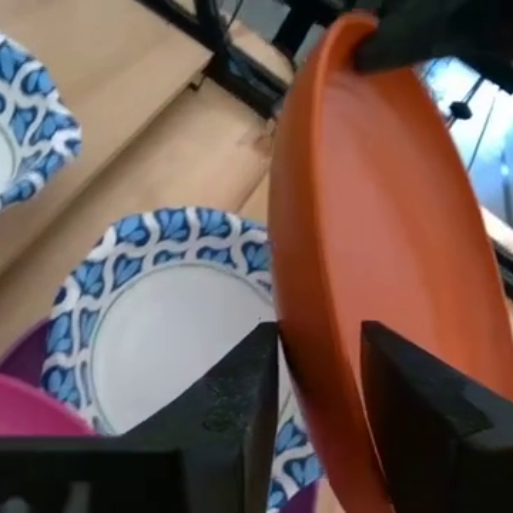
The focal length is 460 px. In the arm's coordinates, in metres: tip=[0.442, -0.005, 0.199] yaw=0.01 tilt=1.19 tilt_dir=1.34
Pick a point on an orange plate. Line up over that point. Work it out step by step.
Orange plate: pixel (384, 258)
Where the gripper would land: (125, 508)
Offset right in the picture ≈ 0.046 m
Offset up in the picture ≈ 0.062 m
Picture right, in the arm's axes = (cos(yaw), sin(yaw)) = (cos(0.01), sin(0.01)) = (1.000, 0.010)
Picture up, in the arm's axes = (-sin(yaw), cos(yaw)) = (-0.010, 1.000)
Move = offset right · picture right + offset up · picture up = 0.046 · (1.000, 0.010) + 0.062 · (-0.010, 1.000) = (0.045, 0.062) m
Goal = tip + move = (0.442, -0.005) + (0.045, 0.062) = (0.487, 0.057) m
Distance to move = √(0.045² + 0.062²) = 0.077 m
Lined up already (within 0.02 m)? 0.077 ≥ 0.02, so no
